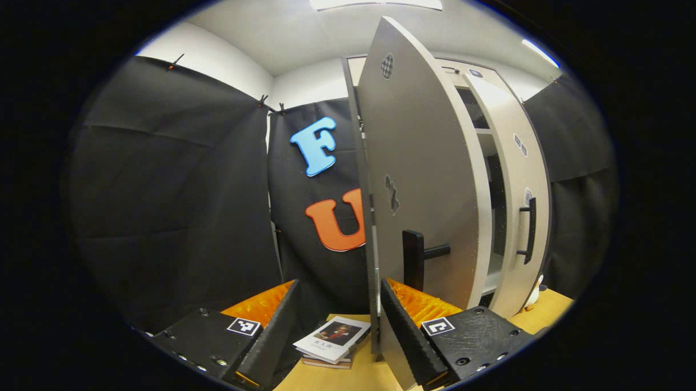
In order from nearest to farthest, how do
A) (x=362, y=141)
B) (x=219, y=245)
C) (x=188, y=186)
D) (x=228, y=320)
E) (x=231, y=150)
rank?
(x=228, y=320)
(x=362, y=141)
(x=188, y=186)
(x=219, y=245)
(x=231, y=150)

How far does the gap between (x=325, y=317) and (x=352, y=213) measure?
2.533ft

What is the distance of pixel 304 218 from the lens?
946mm

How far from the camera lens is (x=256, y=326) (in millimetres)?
60

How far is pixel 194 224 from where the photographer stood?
1.603 feet

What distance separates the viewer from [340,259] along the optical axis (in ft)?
3.011

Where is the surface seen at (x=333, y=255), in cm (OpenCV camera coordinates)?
(-7.6, 36.3, 92.3)

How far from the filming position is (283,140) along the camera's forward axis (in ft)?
3.242

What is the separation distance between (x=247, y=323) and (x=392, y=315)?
0.093 meters

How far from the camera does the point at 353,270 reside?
0.907m

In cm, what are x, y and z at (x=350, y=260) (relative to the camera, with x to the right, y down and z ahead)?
(1.6, 39.2, 91.2)

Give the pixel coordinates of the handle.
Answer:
[415,266]

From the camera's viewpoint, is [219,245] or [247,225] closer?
[219,245]

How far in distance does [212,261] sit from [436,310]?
2.536ft

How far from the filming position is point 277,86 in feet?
4.727

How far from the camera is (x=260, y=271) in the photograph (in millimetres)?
771

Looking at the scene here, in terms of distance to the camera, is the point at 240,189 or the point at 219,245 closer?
the point at 219,245

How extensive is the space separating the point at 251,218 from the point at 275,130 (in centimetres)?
60.7
